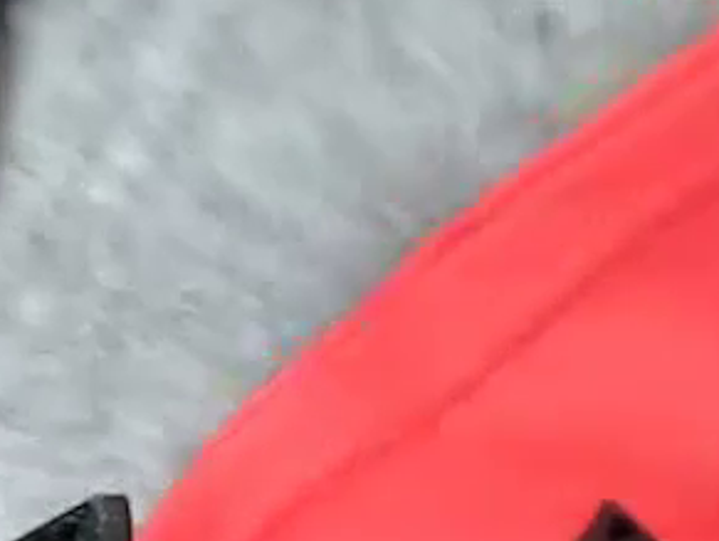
I'd like the distance from the camera to the surface at (77, 184). Report lengths in millimetres. Number only. -> 165
How far is the surface at (364, 159) from where the picture was taken (millimetres)? Number only. -> 175
Estimate the camera's range to the surface at (265, 426). Report lengths in millimetres. Number only. -> 181
how far away is the surface at (322, 166) from the camera in this shot
Report lengths in millimetres. Number only. -> 174
